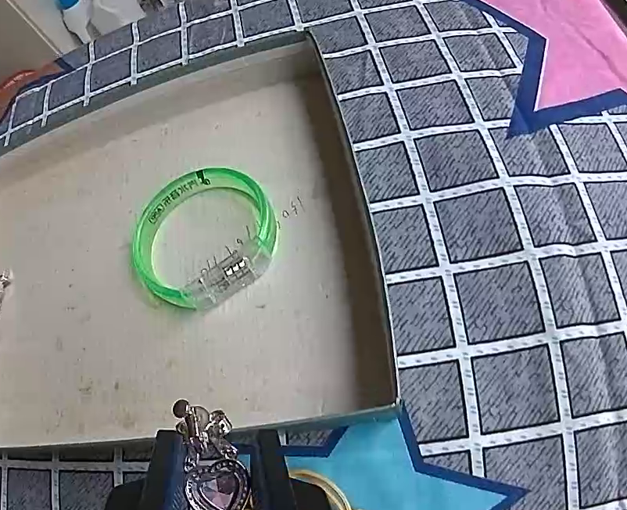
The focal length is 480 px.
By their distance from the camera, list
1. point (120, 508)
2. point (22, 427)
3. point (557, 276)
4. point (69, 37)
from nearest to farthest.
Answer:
point (120, 508)
point (557, 276)
point (22, 427)
point (69, 37)

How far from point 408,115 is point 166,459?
0.224 metres

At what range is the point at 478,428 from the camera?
7.37 inches

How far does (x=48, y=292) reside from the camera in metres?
0.259

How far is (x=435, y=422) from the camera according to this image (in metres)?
0.192

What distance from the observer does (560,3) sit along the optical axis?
280 millimetres

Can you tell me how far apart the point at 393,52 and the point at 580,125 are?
0.121 m

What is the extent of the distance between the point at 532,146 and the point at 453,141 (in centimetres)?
4.4

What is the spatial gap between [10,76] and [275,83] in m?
1.091

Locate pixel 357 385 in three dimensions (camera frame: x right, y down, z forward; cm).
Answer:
(2.0, 5.5, 20.3)

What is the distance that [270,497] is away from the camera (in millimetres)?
81

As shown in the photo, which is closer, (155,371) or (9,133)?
(155,371)

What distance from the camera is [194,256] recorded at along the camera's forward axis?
0.246 m

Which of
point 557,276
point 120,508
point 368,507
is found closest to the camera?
point 120,508

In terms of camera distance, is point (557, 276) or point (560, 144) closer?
point (557, 276)

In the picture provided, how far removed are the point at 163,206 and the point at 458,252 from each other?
155 mm

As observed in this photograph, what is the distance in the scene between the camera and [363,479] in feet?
0.616

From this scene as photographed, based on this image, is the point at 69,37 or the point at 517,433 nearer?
the point at 517,433

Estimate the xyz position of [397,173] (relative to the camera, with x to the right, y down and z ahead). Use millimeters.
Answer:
(44, -43, 247)

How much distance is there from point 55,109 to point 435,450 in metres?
0.359

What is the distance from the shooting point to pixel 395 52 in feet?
0.929

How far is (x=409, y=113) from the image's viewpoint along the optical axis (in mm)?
261

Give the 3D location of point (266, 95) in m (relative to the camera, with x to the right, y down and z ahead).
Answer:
(-0.025, -0.098, 0.286)
